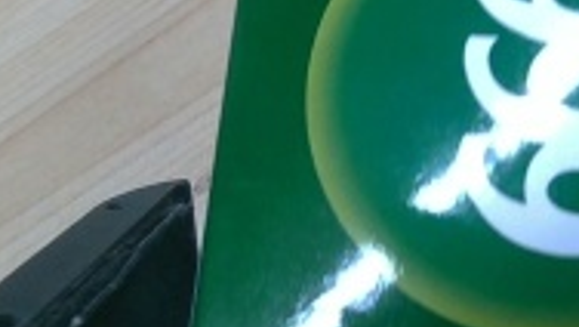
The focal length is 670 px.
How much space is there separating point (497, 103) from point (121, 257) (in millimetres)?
45

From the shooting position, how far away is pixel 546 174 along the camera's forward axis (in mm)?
64

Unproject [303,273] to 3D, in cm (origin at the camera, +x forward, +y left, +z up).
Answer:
(7.0, -0.2, -1.1)

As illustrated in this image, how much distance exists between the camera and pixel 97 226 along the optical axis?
3.31 inches

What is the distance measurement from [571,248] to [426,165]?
0.057ft

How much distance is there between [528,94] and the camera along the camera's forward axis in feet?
0.218

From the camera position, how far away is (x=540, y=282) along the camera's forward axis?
6.3cm

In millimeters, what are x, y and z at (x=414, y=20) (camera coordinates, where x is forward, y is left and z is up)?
(72, -14, 16)

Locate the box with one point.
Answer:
(555, 171)

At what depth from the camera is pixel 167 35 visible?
0.560ft

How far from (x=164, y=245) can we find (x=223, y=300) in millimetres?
13

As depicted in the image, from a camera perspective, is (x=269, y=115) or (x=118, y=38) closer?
(x=269, y=115)

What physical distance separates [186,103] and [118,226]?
8.5 centimetres

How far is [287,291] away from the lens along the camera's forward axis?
7.2 cm

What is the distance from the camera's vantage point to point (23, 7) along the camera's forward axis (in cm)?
18.1

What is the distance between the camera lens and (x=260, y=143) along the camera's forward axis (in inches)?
2.92

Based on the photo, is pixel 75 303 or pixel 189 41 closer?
pixel 75 303
